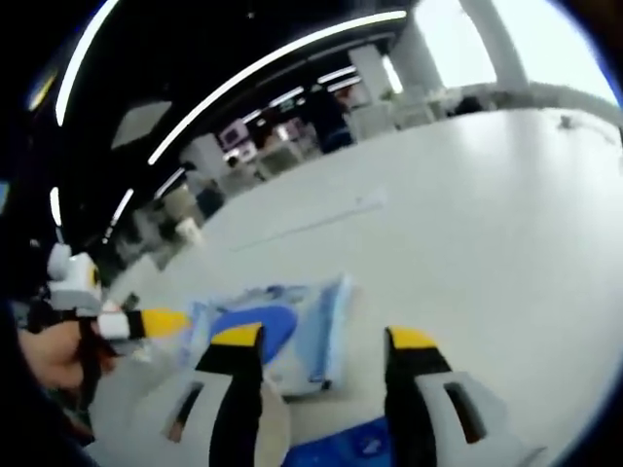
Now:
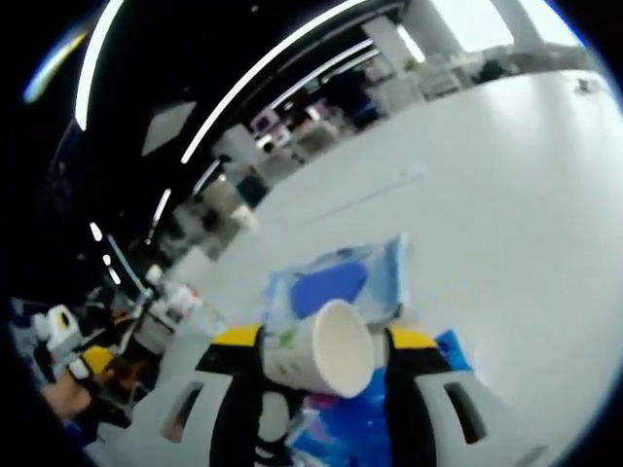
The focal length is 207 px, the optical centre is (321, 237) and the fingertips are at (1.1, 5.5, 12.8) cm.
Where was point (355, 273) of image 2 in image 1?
[282, 321]
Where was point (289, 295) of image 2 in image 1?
[209, 333]
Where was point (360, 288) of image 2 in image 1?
[285, 342]
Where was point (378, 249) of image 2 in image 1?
[312, 293]
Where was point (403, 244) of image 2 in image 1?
[344, 290]
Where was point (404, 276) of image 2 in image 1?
[339, 338]
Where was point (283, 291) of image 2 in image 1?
[204, 327]
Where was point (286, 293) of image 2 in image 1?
[207, 330]
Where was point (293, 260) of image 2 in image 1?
[223, 289]
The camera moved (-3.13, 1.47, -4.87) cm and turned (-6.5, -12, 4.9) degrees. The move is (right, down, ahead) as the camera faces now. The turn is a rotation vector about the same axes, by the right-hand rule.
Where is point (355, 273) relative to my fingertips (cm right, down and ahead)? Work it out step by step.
In image 1: (282, 321)
Lens distortion: too large to triangulate
Estimated depth: about 23.3 cm
Right of the camera: about 4.0 cm
Down from the camera: about 4.2 cm
Offset = (right, down, depth) - fingertips = (4.0, 4.2, 23.3) - (1.1, 5.5, 12.8) = (2.9, -1.3, 10.5) cm
Between the fingers? no
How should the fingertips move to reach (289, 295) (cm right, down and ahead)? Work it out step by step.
In image 1: (209, 333)
Lens distortion: too large to triangulate
Estimated depth: about 28.4 cm
Right of the camera: about -4.5 cm
Down from the camera: about 8.2 cm
Offset = (right, down, depth) - fingertips = (-4.5, 8.2, 28.4) - (1.1, 5.5, 12.8) = (-5.6, 2.7, 15.6) cm
Between the fingers? no
